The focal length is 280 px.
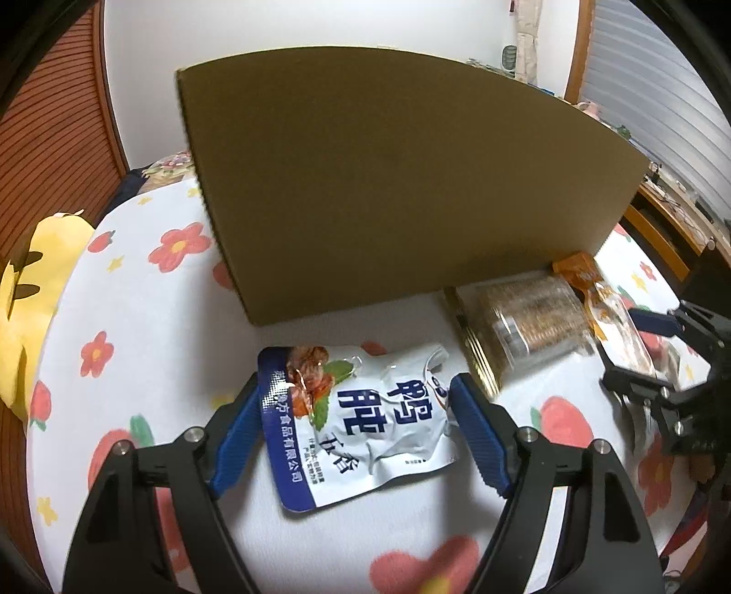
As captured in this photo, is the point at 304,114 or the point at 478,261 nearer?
the point at 304,114

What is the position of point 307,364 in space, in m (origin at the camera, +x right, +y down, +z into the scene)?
(-0.022, 0.024, 0.107)

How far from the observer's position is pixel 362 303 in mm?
147

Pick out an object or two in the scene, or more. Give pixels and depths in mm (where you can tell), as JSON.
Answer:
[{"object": "white-and-blue pouch", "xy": [366, 420], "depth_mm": 95}, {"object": "yellow cushion", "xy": [31, 293]}]

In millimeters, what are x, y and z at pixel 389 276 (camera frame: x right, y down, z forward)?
(12, -13, 134)

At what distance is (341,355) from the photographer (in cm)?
11.1

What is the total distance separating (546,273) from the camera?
0.18 meters

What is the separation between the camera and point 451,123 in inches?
2.98

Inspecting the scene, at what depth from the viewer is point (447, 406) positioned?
0.354ft

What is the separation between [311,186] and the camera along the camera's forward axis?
85 mm

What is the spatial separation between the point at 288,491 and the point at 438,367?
0.287 feet

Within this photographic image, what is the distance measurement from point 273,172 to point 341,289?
6.7cm

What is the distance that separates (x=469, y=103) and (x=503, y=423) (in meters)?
0.11

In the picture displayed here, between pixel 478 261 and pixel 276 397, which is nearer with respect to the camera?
pixel 276 397

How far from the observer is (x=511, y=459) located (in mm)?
64

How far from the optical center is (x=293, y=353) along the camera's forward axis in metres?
0.11

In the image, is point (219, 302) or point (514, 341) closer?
point (514, 341)

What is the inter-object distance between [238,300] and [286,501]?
109 millimetres
